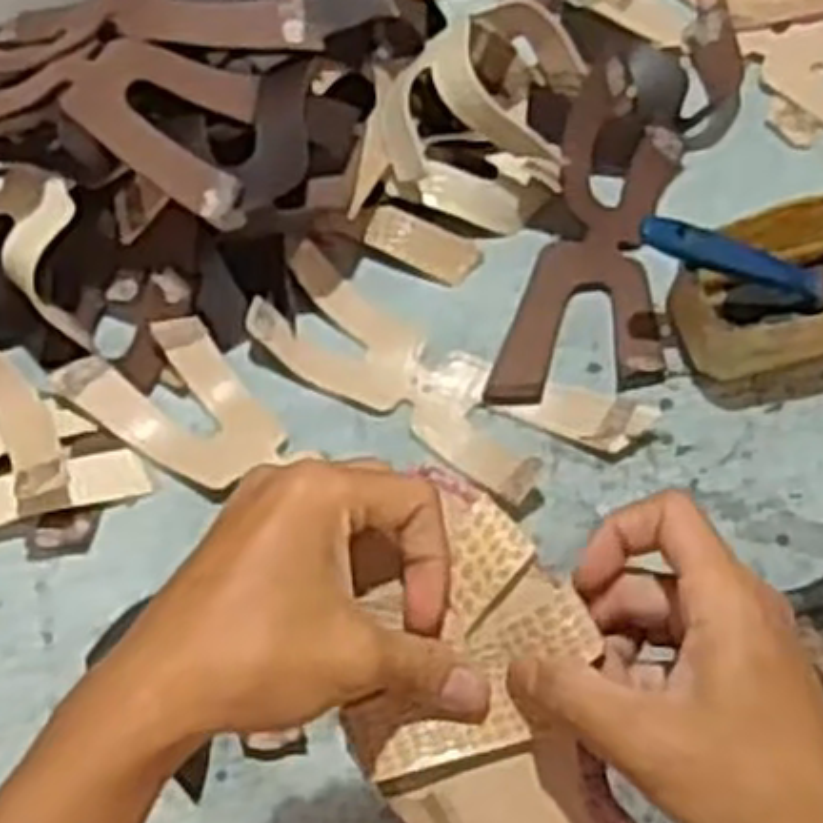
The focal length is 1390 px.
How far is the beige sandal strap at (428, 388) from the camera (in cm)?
76.1
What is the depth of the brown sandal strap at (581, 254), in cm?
77.9
